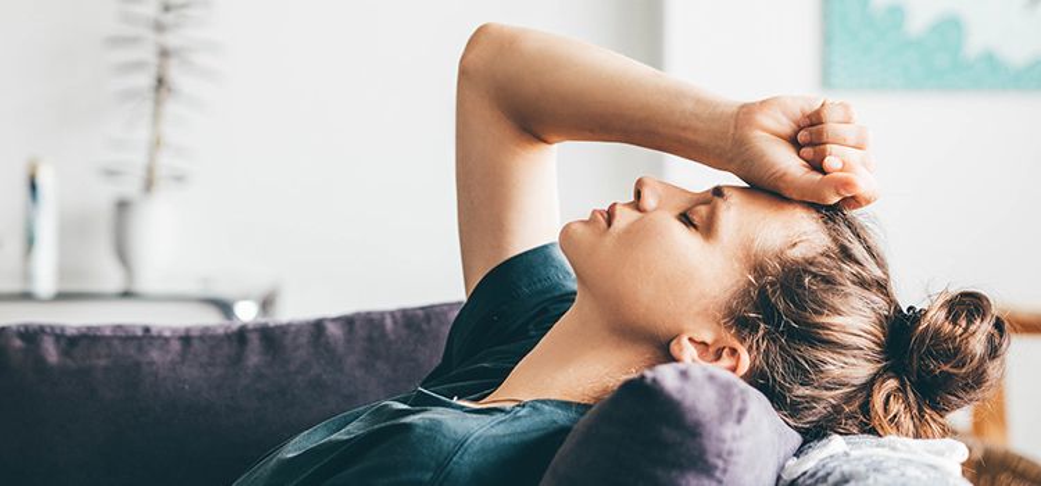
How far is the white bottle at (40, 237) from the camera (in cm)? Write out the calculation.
Edges: (42, 159), (41, 300)
True size ~ 36.1 cm
Apparent size = sqrt((42 - 41)**2 + (300 - 159)**2) = 141 px
Focal length ~ 1090 px
Depth = focal length * true size / apparent size = 1090 * 36.1 / 141 = 279.1 cm
